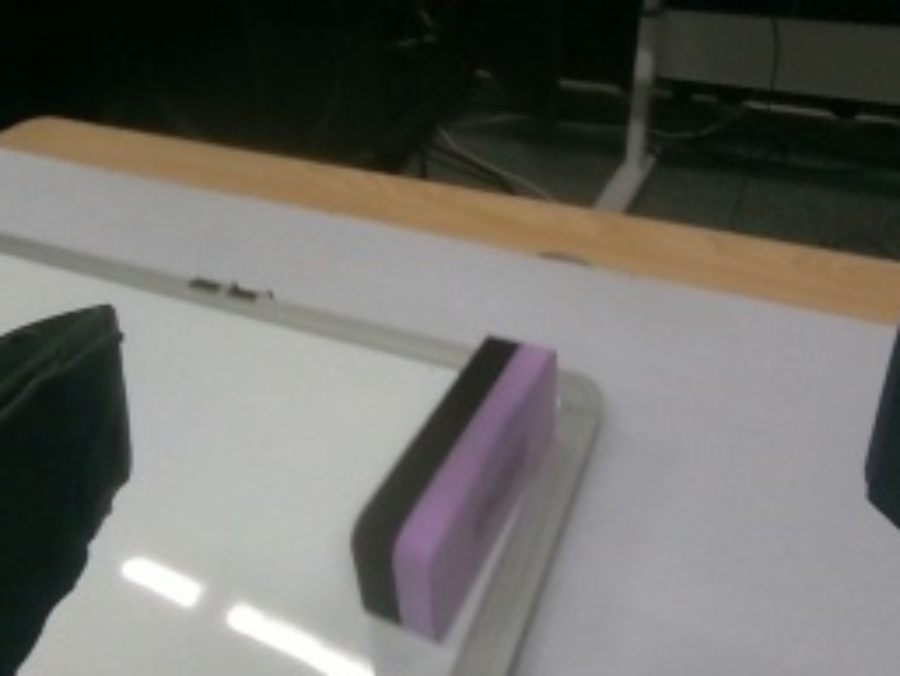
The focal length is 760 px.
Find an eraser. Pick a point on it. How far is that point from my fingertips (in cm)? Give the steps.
Where the fingertips would meet: at (479, 338), depth ≈ 11.2 cm
Eraser: at (432, 516), depth ≈ 23.4 cm
Forward = object depth − fingertip depth = 23.4 − 11.2 = 12.2 cm
Right of the fingertips ≈ -0.5 cm
Down from the fingertips ≈ 6.2 cm
Straight-line distance = √(forward² + right² + down²) = √(12.2² + (-0.5)² + 6.2²) = 13.7 cm
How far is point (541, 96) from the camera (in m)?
2.034
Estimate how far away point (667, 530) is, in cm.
29.2
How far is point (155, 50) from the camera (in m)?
1.585
